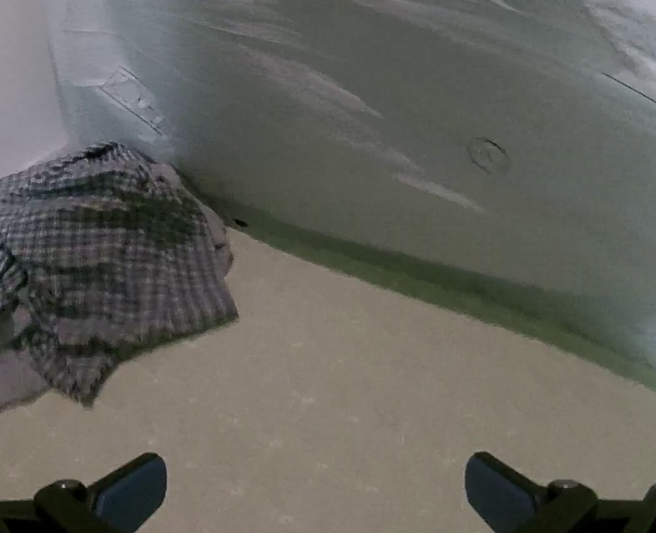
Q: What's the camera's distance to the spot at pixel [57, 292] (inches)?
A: Somewhere near 15.3 in.
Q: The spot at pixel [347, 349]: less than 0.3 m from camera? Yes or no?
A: No
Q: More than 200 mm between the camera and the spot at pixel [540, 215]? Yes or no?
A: Yes
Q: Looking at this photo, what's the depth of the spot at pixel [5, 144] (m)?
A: About 0.513 m from the camera.
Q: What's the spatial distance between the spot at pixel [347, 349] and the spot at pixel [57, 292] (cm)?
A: Close to 27.8 cm.
